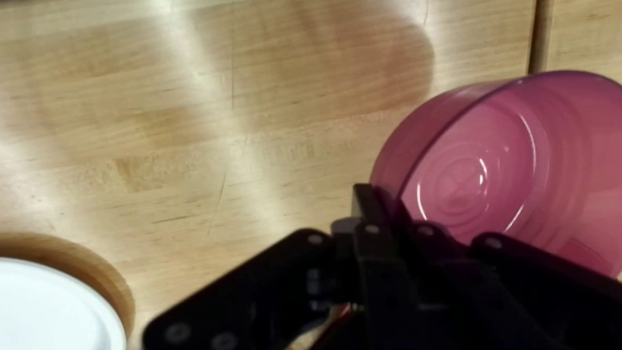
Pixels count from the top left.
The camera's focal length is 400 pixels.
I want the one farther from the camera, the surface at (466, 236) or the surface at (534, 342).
The surface at (466, 236)
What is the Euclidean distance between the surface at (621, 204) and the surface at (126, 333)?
33.6 cm
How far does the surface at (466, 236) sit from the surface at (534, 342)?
13.3 cm
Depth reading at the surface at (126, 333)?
31.7 cm
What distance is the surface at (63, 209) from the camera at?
25.9 cm
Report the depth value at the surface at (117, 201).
26.1 cm
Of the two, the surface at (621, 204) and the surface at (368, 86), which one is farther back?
The surface at (368, 86)
